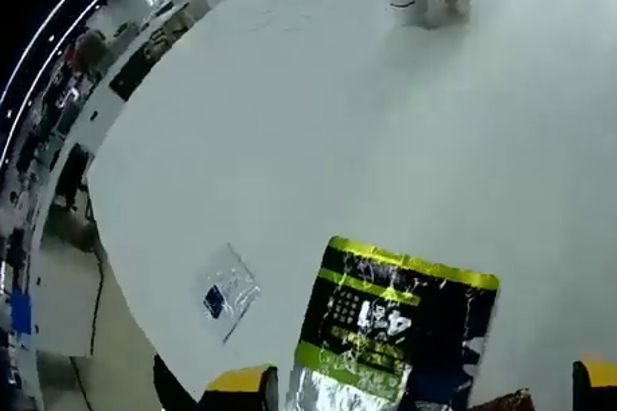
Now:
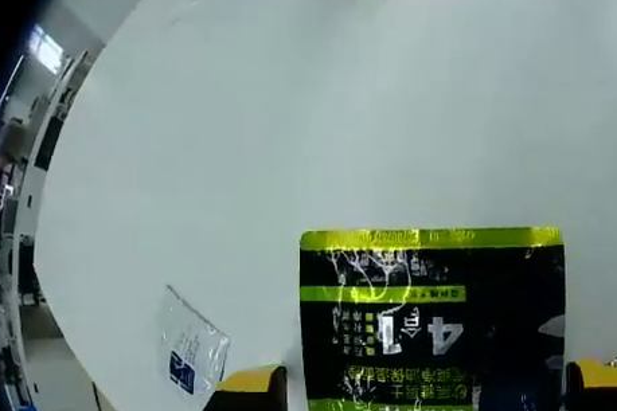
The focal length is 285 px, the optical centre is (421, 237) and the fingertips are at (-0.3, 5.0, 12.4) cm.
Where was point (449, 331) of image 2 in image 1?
[401, 322]
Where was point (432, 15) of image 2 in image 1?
[476, 94]
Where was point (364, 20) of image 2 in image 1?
[424, 87]
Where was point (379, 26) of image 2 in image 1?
[433, 94]
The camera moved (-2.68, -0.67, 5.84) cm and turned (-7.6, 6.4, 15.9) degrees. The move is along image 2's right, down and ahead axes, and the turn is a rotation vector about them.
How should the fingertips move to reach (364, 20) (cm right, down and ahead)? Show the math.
Match in image 1: (424, 87)
Lens distortion: too large to triangulate
Depth by eye ≈ 15.0 cm
Right of the camera ≈ -3.9 cm
Down from the camera ≈ -14.9 cm
From the fingertips = (right, down, depth) − fingertips = (-3.9, -14.9, 15.0) − (-0.3, 5.0, 12.4) = (-3.6, -19.9, 2.6) cm
Is that point where the fingertips would close? no
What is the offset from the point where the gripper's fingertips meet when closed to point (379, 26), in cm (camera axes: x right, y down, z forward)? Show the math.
Match in image 1: (433, 94)
Lens distortion: too large to triangulate
Depth by eye ≈ 14.8 cm
Right of the camera ≈ -2.8 cm
Down from the camera ≈ -14.0 cm
From the fingertips = (right, down, depth) − fingertips = (-2.8, -14.0, 14.8) − (-0.3, 5.0, 12.4) = (-2.5, -19.0, 2.4) cm
Is that point where the fingertips would close? no
